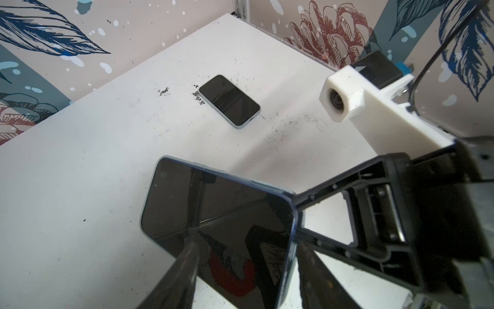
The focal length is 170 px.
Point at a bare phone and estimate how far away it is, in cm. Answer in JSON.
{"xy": [229, 100], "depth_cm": 39.2}
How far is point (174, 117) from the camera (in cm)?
39.2
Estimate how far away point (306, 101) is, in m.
0.392
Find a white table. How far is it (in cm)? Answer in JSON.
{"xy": [80, 173], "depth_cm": 34.0}
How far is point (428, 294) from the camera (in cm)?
8.1
